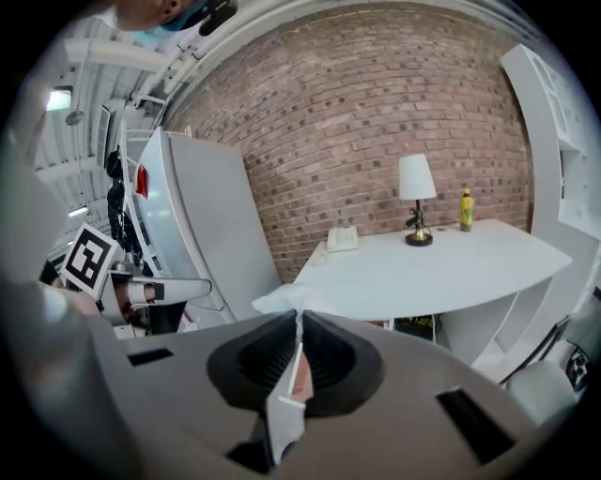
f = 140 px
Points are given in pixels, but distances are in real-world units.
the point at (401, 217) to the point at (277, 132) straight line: 36.7 inches
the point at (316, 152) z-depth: 29.7 inches
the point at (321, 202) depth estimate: 33.7 inches
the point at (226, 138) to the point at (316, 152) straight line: 29.1 inches
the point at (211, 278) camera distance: 22.1 inches
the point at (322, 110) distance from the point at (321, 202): 22.5 inches
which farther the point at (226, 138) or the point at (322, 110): the point at (226, 138)
